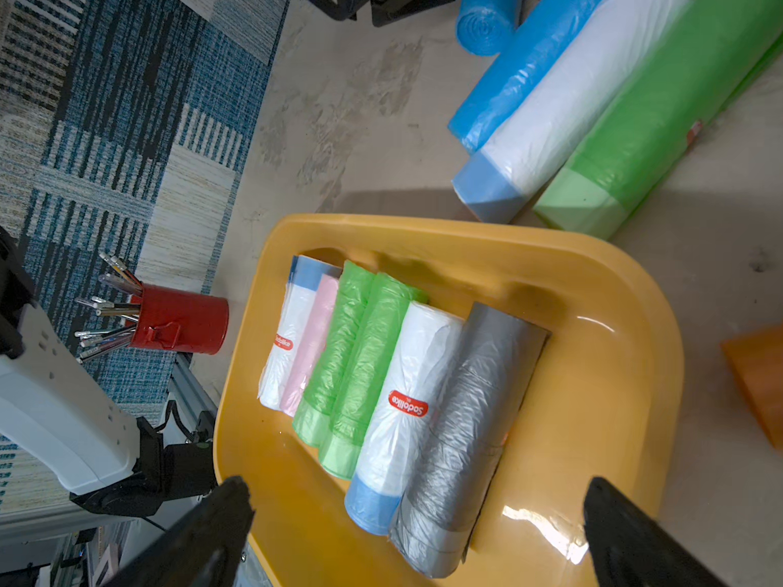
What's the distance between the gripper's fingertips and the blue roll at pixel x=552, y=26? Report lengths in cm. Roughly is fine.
26 centimetres.
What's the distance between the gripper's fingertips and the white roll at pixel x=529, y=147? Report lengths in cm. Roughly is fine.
19 centimetres.
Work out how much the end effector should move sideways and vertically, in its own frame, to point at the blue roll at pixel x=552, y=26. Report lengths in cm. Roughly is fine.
Right by 8 centimetres, then up by 14 centimetres.
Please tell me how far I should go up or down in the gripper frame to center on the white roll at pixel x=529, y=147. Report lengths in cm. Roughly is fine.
Up by 7 centimetres.
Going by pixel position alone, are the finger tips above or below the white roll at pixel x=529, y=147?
Below.
